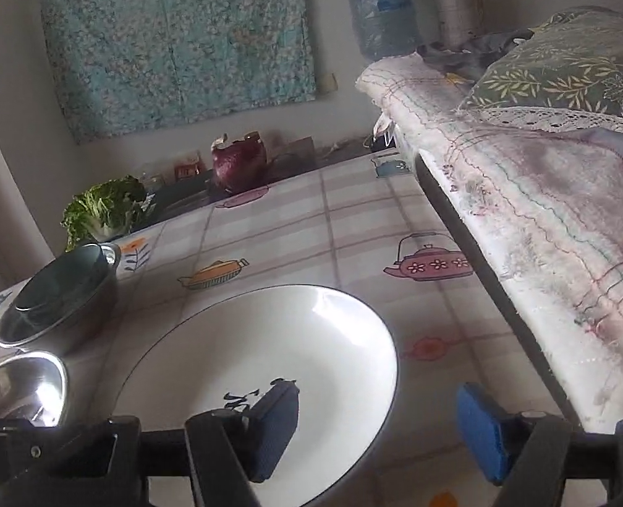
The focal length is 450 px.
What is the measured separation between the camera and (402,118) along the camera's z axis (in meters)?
0.542

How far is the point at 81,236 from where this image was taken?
0.767 m

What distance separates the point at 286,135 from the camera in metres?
2.168

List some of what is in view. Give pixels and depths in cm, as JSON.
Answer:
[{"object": "bed", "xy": [617, 278], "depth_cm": 19.8}]

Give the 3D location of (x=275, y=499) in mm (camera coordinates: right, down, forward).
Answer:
(-20, 119, 203)

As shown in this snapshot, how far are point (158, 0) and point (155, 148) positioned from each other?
28.24 inches

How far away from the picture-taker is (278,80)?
79.54 inches

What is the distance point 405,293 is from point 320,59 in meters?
1.896

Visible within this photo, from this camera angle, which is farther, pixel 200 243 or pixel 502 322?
pixel 200 243

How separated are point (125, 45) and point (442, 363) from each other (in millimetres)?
2138

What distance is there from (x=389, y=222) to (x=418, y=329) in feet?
0.512

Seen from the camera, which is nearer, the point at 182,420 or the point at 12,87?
the point at 182,420

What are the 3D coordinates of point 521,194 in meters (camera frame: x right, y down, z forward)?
(0.148, -0.044, 0.304)

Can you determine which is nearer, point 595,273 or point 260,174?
point 595,273

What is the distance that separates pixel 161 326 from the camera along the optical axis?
39.4cm

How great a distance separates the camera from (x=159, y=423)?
0.890 ft

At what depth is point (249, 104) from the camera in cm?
206.8

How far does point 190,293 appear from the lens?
0.429 metres
